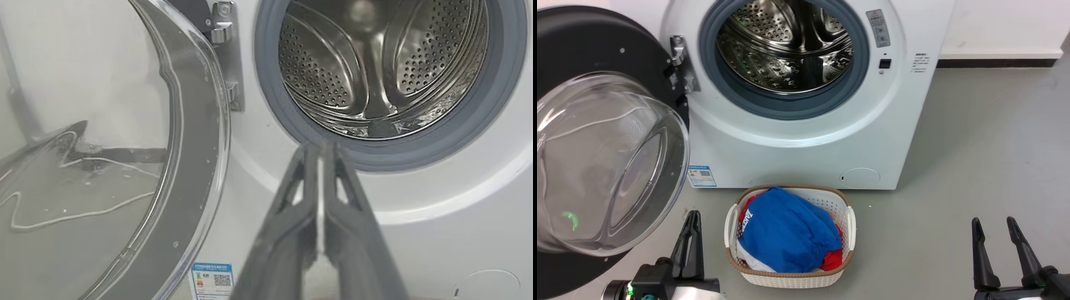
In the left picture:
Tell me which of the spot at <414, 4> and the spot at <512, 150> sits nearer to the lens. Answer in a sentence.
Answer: In the comparison between the spot at <414, 4> and the spot at <512, 150>, the closer to the camera is the spot at <512, 150>.
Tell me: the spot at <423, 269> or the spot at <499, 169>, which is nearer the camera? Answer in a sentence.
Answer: Between the spot at <423, 269> and the spot at <499, 169>, the lens is nearest to the spot at <499, 169>.
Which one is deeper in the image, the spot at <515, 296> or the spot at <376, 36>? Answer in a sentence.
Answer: In this photo, of the spot at <376, 36> and the spot at <515, 296>, the more distant one is the spot at <376, 36>.
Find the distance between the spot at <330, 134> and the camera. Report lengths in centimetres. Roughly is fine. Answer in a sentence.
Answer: In camera coordinates, the spot at <330, 134> has a depth of 54 cm.
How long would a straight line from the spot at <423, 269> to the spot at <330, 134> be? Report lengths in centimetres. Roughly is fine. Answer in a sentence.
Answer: The distance from the spot at <423, 269> to the spot at <330, 134> is 27 cm.
